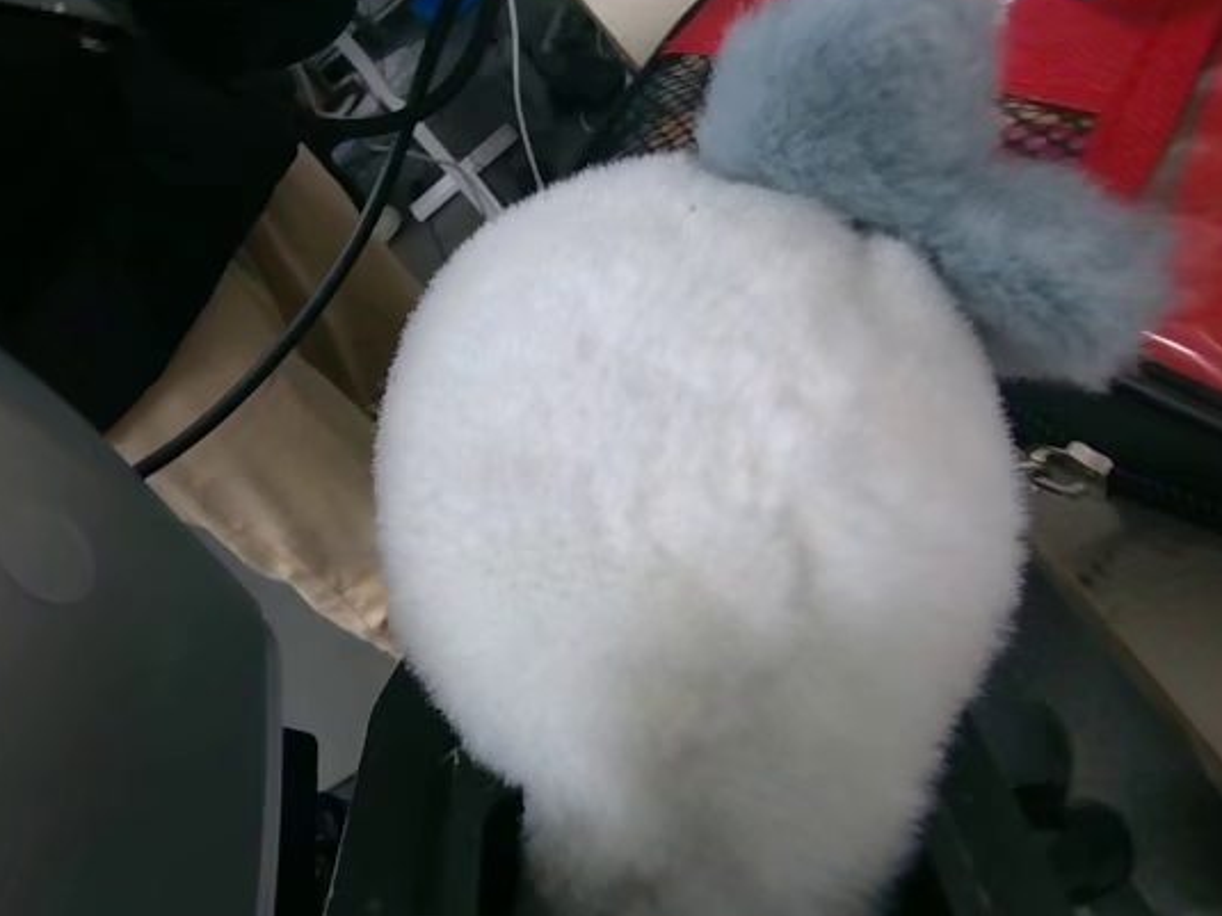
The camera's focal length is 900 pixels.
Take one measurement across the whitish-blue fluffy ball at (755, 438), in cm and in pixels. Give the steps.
Real span ≈ 4.7 cm
Opposite edges: (431, 287), (1023, 563)
Span in pixels = sqrt((1023 - 431)^2 + (563 - 287)^2) = 653 px
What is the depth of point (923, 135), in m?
0.061
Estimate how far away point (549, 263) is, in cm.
6.4
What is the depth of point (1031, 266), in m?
0.062
